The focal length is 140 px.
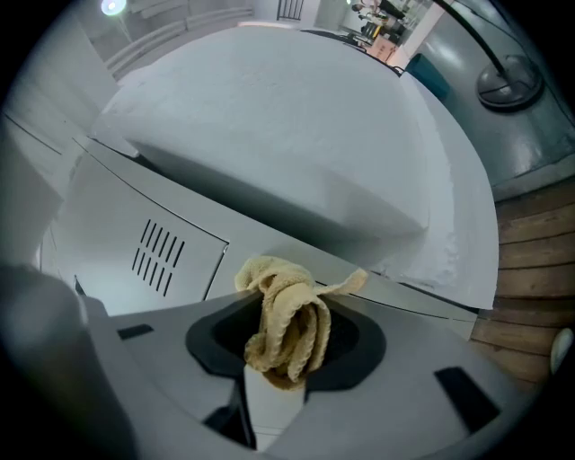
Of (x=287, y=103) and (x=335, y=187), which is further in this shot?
(x=335, y=187)

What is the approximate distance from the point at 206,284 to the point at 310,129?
173 mm

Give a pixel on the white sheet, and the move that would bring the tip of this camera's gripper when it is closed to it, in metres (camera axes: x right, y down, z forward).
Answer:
[296, 135], offset (0.014, -0.134, -0.001)

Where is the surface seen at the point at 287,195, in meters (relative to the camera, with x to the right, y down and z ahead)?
(-0.001, -0.037, 0.153)

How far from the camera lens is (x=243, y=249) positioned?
0.127 metres

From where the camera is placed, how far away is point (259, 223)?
132mm

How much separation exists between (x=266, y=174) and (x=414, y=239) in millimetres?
166

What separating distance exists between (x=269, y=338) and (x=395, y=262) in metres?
0.136

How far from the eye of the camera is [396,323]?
13.3 centimetres

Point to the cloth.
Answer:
(286,319)

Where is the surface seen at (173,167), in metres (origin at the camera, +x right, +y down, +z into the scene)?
(-0.180, -0.094, 0.166)

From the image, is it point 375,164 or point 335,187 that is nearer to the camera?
point 375,164

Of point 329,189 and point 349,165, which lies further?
point 329,189

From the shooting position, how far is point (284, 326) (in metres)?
0.070

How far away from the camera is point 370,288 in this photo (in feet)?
0.443

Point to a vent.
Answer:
(160, 257)

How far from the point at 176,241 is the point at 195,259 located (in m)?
0.030

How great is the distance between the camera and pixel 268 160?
127mm

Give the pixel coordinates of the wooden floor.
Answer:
(529, 261)

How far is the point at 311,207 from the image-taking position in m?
0.155

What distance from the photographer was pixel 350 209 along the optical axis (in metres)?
0.139
